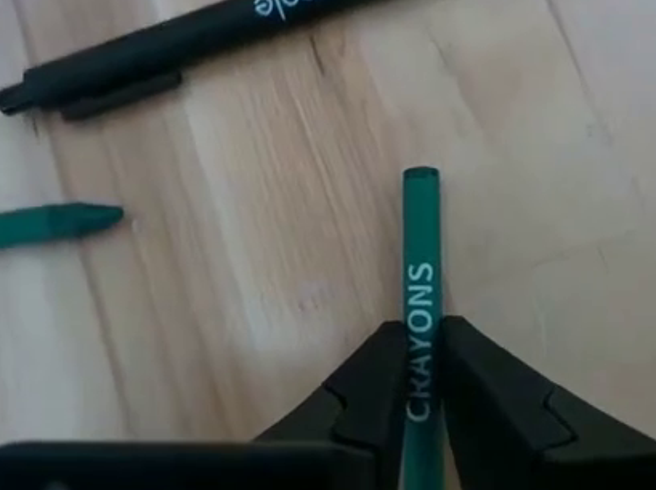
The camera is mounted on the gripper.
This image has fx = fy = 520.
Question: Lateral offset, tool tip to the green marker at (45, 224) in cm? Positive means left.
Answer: 8

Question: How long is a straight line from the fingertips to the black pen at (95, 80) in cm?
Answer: 9

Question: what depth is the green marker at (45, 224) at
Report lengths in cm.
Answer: 10

